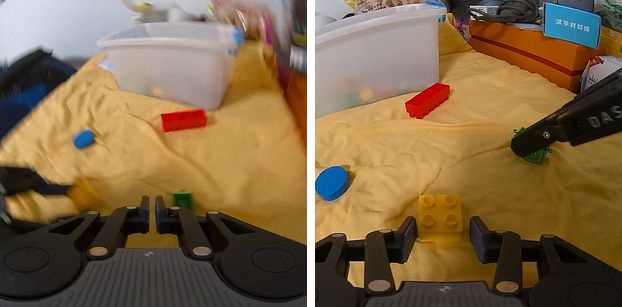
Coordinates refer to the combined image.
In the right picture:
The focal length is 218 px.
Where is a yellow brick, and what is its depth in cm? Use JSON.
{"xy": [439, 221], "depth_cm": 14.5}
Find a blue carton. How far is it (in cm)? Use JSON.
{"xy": [572, 24], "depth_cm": 23.5}
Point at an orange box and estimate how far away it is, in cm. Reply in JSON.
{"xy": [524, 50], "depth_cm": 34.7}
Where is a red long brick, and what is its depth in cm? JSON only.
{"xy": [428, 101], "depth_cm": 27.3}
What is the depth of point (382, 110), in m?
0.30
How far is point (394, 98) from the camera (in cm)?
32.2
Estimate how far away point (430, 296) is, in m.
0.06
